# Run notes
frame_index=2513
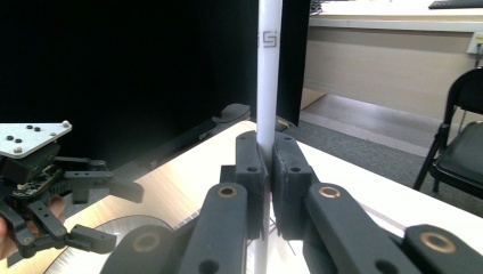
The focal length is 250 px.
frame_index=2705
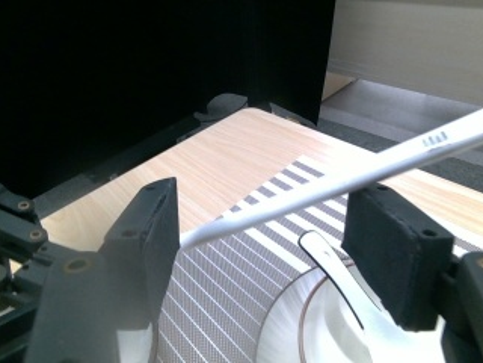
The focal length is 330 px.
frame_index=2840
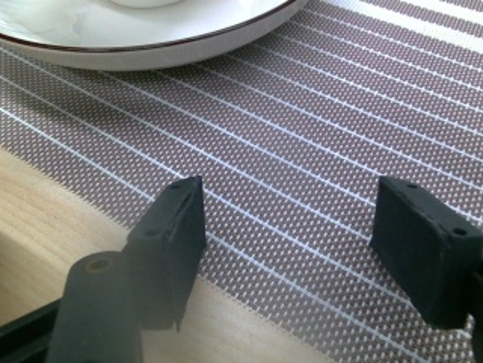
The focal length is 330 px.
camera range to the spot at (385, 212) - 0.083 metres
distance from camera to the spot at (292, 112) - 0.135 metres
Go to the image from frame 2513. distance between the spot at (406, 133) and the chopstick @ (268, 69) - 1.847 metres
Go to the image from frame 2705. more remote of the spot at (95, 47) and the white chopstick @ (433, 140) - The spot at (95, 47)
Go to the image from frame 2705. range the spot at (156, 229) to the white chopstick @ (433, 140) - 0.073 metres
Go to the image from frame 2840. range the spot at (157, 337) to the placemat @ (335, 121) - 0.100 metres
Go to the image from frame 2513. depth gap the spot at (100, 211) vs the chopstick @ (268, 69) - 0.371 metres
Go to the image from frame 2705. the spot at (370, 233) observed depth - 0.082 metres
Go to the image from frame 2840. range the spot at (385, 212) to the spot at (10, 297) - 0.114 metres
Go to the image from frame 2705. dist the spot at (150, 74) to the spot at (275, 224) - 1.215 metres
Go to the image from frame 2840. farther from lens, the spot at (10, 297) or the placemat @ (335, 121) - The placemat @ (335, 121)
